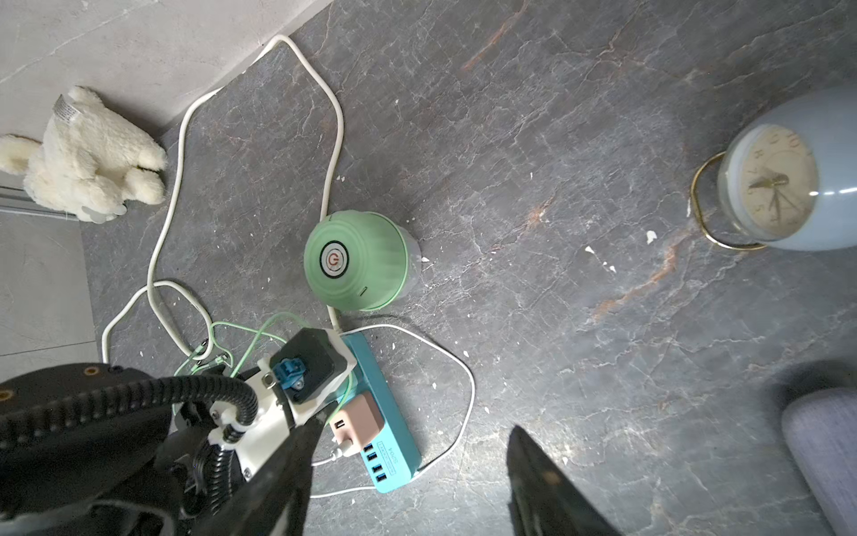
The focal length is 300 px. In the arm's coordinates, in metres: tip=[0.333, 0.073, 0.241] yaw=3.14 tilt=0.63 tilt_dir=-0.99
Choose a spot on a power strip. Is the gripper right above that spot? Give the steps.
Power strip: pixel (394, 445)
Spot straight below the gripper: (497, 332)
Offset right in the picture ≈ -0.102 m
Offset up in the picture ≈ -0.111 m
Picture right, in the arm's axes = (cos(yaw), sin(yaw)) = (cos(3.14), sin(3.14)) = (-1.000, 0.002)
Picture up, in the arm's axes = (-sin(yaw), cos(yaw)) = (-0.002, -1.000)
Move = offset right × picture right + offset up × picture up = -0.102 × (-1.000, 0.002) + (-0.111) × (-0.002, -1.000) = (0.102, 0.111) m
Target = tip + move = (0.333, 0.073) + (0.102, 0.111) = (0.435, 0.184) m
Length of the move = √(0.102² + 0.111²) = 0.151 m
Lined up (within 0.02 m)? 0.151 ≥ 0.02, so no
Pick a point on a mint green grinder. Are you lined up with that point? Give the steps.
Mint green grinder: pixel (356, 259)
Spot straight below the gripper: (497, 332)
Offset right in the picture ≈ -0.095 m
Offset up in the picture ≈ 0.065 m
Picture right, in the arm's axes = (cos(yaw), sin(yaw)) = (cos(3.14), sin(3.14)) = (-1.000, 0.002)
Picture up, in the arm's axes = (-sin(yaw), cos(yaw)) = (-0.002, -1.000)
Move = offset right × picture right + offset up × picture up = -0.095 × (-1.000, 0.002) + 0.065 × (-0.002, -1.000) = (0.095, -0.065) m
Target = tip + move = (0.333, 0.073) + (0.095, -0.065) = (0.428, 0.008) m
Length of the move = √(0.095² + (-0.065)²) = 0.115 m
Lined up (within 0.02 m)? 0.115 ≥ 0.02, so no
